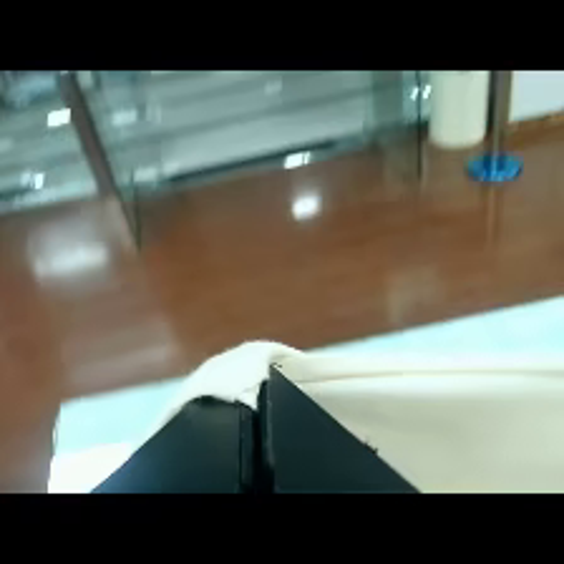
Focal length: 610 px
[request] Estimate how far from the lens point (494, 346) is. Measure in centimeters.
[reply] Around 89.6 cm.
